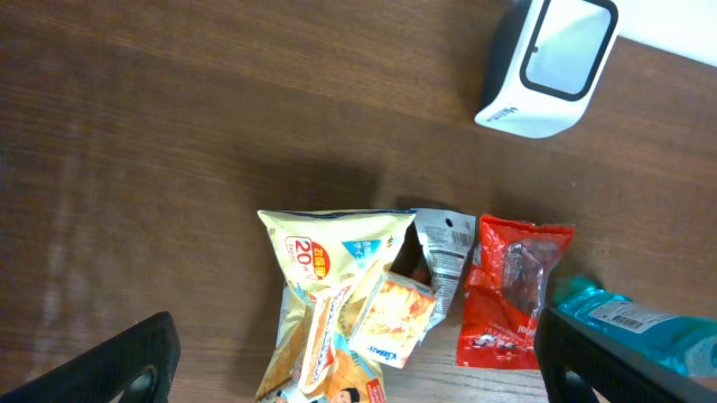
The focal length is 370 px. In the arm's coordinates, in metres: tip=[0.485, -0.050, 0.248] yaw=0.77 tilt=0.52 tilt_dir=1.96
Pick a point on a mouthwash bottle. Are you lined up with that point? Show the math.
Mouthwash bottle: at (676, 339)
Where the gripper would land: (306, 252)
Offset right in the image ≈ 0.290 m
Offset up in the image ≈ -0.068 m
Image right, in the arm's axes = (cos(yaw), sin(yaw)) = (cos(0.77), sin(0.77)) = (0.718, 0.696)
Image up, in the arm's axes = (-sin(yaw), cos(yaw)) = (-0.696, 0.718)
Move = offset right × image right + offset up × image up = 0.290 × (0.718, 0.696) + (-0.068) × (-0.696, 0.718) = (0.256, 0.153) m
New position = tip + move = (0.485, -0.050) + (0.256, 0.153) = (0.741, 0.103) m
Distance to move = √(0.256² + 0.153²) = 0.298 m
Lined up (within 0.02 m)? 0.298 ≥ 0.02, so no
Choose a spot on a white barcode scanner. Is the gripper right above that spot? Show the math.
White barcode scanner: at (553, 38)
Where the gripper would land: (306, 252)
Offset right in the image ≈ 0.210 m
Offset up in the image ≈ 0.185 m
Image right, in the arm's axes = (cos(yaw), sin(yaw)) = (cos(0.77), sin(0.77)) = (0.718, 0.696)
Image up, in the arm's axes = (-sin(yaw), cos(yaw)) = (-0.696, 0.718)
Move = offset right × image right + offset up × image up = 0.210 × (0.718, 0.696) + 0.185 × (-0.696, 0.718) = (0.022, 0.279) m
New position = tip + move = (0.485, -0.050) + (0.022, 0.279) = (0.507, 0.229) m
Distance to move = √(0.022² + 0.279²) = 0.280 m
Lined up (within 0.02 m)? 0.280 ≥ 0.02, so no
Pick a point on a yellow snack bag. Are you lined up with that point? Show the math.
Yellow snack bag: at (399, 306)
Where the gripper would land: (306, 252)
Offset right in the image ≈ 0.079 m
Offset up in the image ≈ -0.048 m
Image right, in the arm's axes = (cos(yaw), sin(yaw)) = (cos(0.77), sin(0.77)) = (0.718, 0.696)
Image up, in the arm's axes = (-sin(yaw), cos(yaw)) = (-0.696, 0.718)
Move = offset right × image right + offset up × image up = 0.079 × (0.718, 0.696) + (-0.048) × (-0.696, 0.718) = (0.090, 0.021) m
New position = tip + move = (0.485, -0.050) + (0.090, 0.021) = (0.575, -0.029) m
Distance to move = √(0.090² + 0.021²) = 0.092 m
Lined up (within 0.02 m)? 0.092 ≥ 0.02, so no
